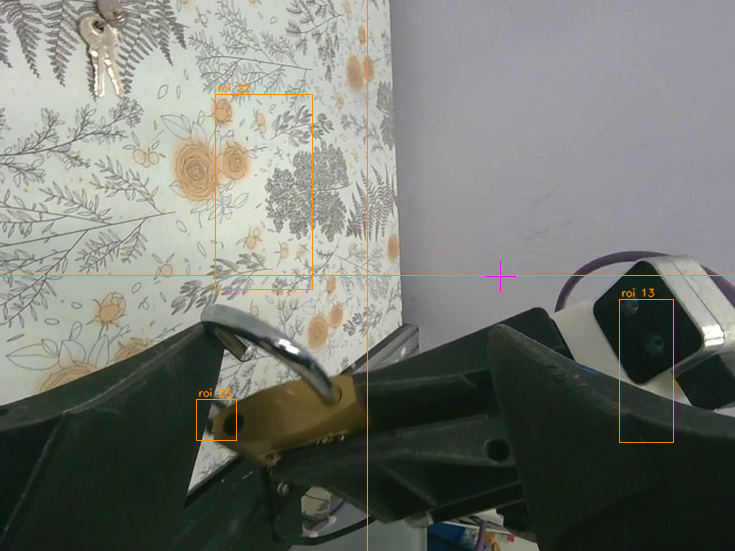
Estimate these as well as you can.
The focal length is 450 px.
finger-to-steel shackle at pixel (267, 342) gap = 3.8 centimeters
